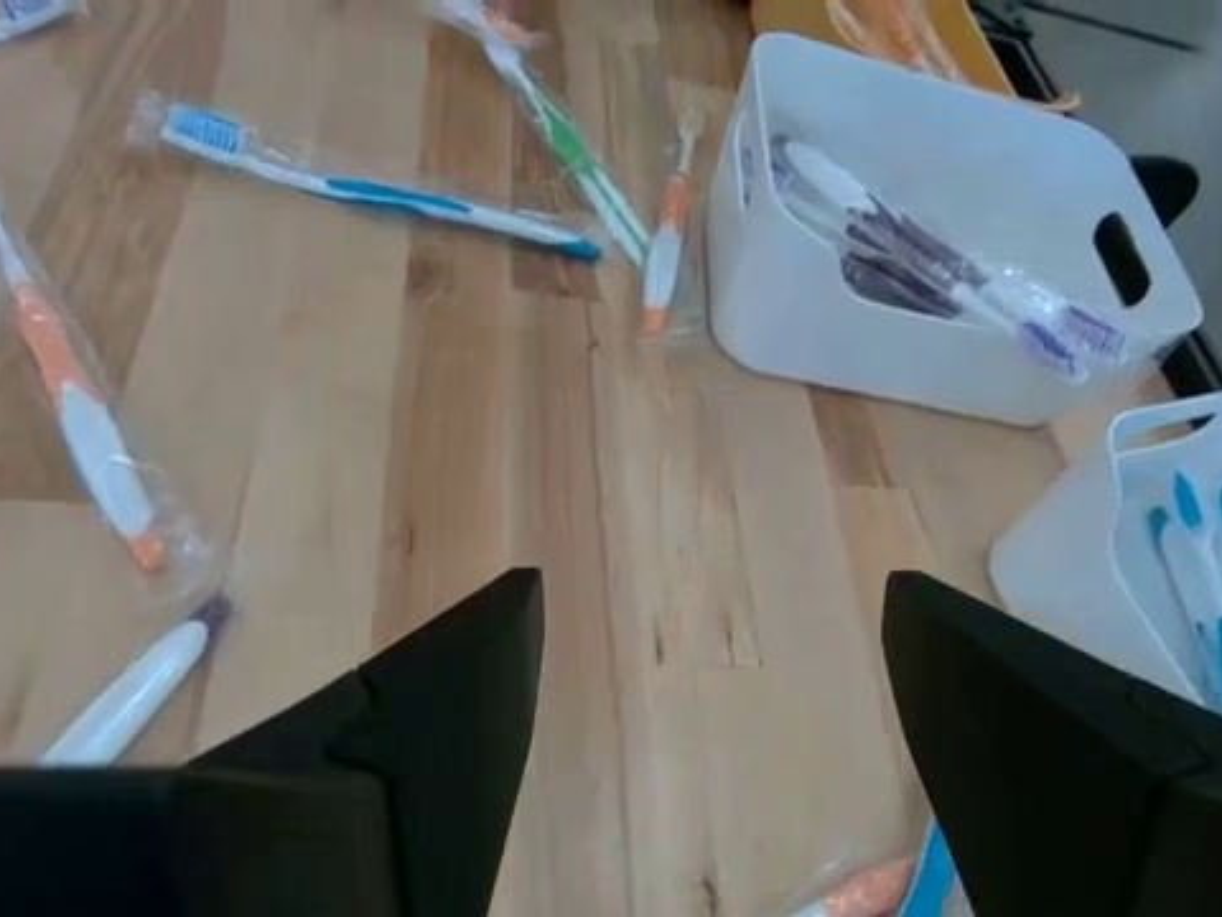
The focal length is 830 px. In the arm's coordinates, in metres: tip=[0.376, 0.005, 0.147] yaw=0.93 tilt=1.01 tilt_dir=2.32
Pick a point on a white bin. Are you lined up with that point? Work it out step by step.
White bin: pixel (940, 243)
Where the gripper would land if it went straight down: (517, 845)
Offset right in the picture ≈ 0.157 m
Offset up in the picture ≈ 0.242 m
Picture right, in the arm's axes = (cos(yaw), sin(yaw)) = (cos(0.93), sin(0.93)) = (0.598, 0.802)
Picture up, in the arm's axes = (-sin(yaw), cos(yaw)) = (-0.802, 0.598)
Move = offset right × picture right + offset up × picture up = 0.157 × (0.598, 0.802) + 0.242 × (-0.802, 0.598) = (-0.100, 0.271) m
New position = tip + move = (0.376, 0.005) + (-0.100, 0.271) = (0.276, 0.276) m
Distance to move = √((-0.100)² + 0.271²) = 0.289 m
Lined up (within 0.02 m)? 0.289 ≥ 0.02, so no
